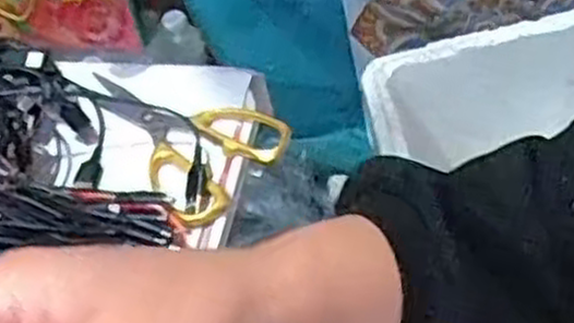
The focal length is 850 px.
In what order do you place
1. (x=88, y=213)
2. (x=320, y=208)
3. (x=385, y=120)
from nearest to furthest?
(x=88, y=213), (x=385, y=120), (x=320, y=208)

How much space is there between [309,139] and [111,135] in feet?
1.417

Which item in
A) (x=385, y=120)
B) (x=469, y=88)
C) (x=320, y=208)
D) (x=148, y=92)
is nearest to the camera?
(x=148, y=92)

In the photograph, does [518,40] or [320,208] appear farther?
[320,208]

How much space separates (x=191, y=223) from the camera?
56.5 centimetres

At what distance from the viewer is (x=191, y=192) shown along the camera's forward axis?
575 mm

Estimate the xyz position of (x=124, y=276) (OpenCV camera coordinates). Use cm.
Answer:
(-5.1, 3.6, 28.0)

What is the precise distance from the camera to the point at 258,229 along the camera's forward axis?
0.908 meters

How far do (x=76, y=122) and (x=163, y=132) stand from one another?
0.061 meters

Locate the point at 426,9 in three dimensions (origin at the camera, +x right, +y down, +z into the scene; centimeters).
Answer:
(14.9, -16.2, 88.9)

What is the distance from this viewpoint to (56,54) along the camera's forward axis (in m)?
1.142

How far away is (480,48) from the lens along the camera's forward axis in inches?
32.29

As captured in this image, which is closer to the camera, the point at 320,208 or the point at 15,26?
the point at 320,208

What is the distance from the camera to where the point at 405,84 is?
0.843 meters

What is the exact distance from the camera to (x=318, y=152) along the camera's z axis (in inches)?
41.00

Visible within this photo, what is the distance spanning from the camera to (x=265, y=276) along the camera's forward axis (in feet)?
0.980

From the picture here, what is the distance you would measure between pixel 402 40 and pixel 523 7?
0.480 feet

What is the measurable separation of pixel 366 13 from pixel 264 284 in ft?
2.198

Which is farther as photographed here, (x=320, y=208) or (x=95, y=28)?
(x=95, y=28)

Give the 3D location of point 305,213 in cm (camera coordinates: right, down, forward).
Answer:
(2.1, 5.8, 96.3)

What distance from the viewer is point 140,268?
0.928 ft

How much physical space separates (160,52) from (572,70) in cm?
55.0

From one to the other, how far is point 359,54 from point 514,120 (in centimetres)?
19.9
